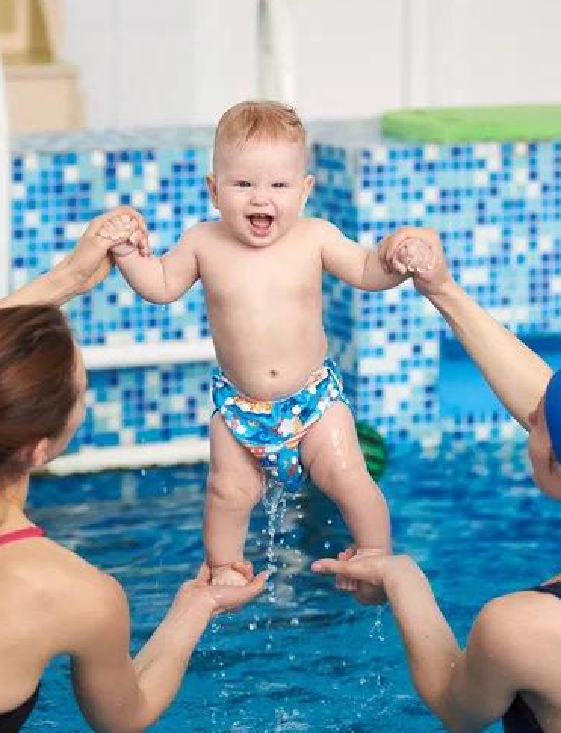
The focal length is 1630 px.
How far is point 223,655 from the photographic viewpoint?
5.15 metres

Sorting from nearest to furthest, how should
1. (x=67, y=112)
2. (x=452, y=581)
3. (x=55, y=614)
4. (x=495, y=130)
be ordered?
(x=55, y=614) < (x=452, y=581) < (x=495, y=130) < (x=67, y=112)

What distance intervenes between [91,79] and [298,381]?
6689mm

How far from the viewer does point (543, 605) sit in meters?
2.69

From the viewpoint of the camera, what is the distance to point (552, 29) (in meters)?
11.0

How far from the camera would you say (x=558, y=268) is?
23.6 ft

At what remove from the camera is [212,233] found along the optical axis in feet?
12.9

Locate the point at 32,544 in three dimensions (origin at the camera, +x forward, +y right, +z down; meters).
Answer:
(2.86, -0.44, 0.31)

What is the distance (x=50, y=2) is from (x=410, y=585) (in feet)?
24.2

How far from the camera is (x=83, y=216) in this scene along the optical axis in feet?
22.1

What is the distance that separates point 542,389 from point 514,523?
2922mm

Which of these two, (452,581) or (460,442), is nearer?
(452,581)

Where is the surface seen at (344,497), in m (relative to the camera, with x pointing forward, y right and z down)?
(3.97, 0.15, 0.32)

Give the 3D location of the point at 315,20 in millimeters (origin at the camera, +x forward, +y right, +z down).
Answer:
(10536, 225, -2243)

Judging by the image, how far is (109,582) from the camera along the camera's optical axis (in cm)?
289

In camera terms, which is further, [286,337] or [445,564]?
[445,564]

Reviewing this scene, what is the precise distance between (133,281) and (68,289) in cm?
26

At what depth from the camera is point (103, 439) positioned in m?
6.94

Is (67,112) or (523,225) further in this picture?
(67,112)

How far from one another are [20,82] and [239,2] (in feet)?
5.40

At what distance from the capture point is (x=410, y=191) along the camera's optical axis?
6.94 metres

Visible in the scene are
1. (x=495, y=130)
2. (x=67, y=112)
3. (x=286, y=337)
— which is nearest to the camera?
(x=286, y=337)

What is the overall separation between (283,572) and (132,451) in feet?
3.97
